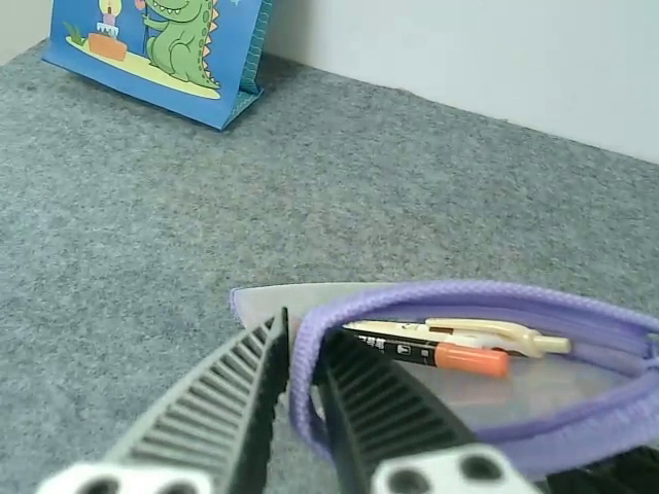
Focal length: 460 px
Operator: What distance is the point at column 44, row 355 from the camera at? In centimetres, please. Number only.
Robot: 28.2
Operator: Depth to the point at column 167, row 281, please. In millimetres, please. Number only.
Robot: 322
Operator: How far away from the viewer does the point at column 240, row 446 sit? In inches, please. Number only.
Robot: 3.3
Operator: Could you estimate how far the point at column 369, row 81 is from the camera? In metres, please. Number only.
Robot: 0.504
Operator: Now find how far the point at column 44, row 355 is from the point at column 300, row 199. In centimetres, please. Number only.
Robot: 20.8
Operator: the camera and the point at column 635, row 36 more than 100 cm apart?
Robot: No
